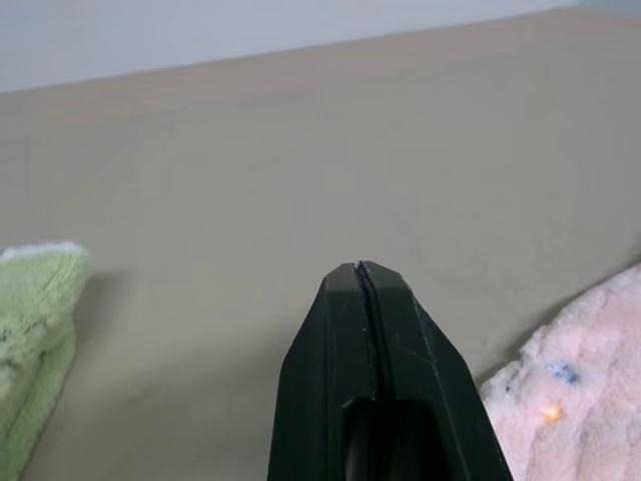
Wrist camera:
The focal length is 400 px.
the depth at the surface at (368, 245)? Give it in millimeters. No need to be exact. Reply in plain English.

Estimated at 224 millimeters.

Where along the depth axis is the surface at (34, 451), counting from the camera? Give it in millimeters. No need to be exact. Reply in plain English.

Around 144 millimeters.

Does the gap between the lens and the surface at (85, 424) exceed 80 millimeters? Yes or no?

yes

